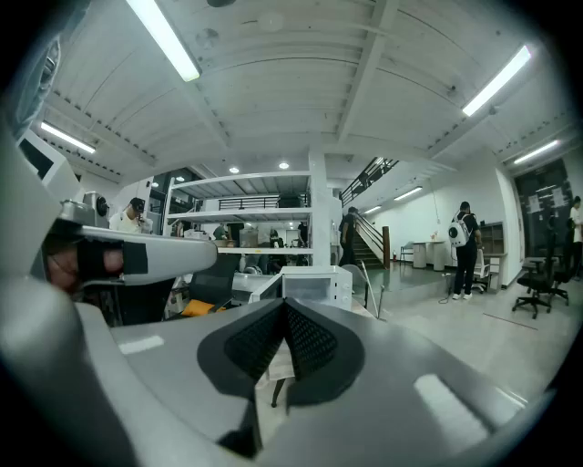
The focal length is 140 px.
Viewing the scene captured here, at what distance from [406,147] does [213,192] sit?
3.536 metres

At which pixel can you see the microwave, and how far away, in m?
(314, 285), 0.857 m

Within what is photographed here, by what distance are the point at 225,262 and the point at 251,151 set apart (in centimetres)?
189.6

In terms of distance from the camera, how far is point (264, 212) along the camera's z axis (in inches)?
55.25

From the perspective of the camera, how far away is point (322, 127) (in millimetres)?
1842

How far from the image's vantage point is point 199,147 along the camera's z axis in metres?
2.109

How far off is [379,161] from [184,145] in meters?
5.466

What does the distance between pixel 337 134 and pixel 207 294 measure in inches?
107.46

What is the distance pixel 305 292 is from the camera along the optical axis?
2.834 ft

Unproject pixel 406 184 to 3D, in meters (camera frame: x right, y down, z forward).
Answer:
(3.723, -1.451, 3.436)

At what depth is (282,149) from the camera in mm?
2096

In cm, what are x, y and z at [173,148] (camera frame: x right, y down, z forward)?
(-224.6, -160.2, 195.2)

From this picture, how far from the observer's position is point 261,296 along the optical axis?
1.503ft

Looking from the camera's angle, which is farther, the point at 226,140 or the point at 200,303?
the point at 226,140

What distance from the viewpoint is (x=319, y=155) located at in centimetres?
189.8

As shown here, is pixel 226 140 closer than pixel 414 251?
Yes

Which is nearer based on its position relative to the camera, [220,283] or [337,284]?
[337,284]

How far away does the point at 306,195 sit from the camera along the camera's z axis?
6.640 ft
